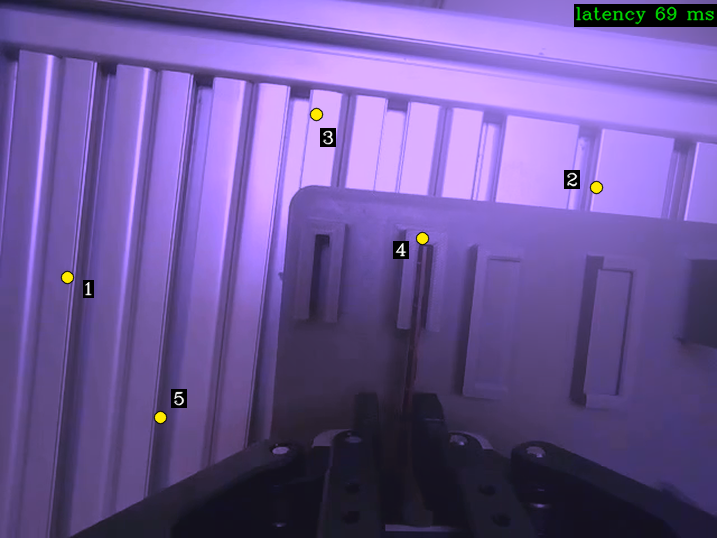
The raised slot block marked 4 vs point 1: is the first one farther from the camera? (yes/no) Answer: No.
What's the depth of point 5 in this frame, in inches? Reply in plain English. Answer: Approximately 7.3 in.
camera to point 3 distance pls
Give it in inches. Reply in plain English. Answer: I'd estimate 7.0 in.
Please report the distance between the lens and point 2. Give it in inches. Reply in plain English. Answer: Around 7.0 in.
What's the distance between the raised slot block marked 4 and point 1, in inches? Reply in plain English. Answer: Looks like 5.7 in.
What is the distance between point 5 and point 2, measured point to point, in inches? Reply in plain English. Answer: 8.0 in
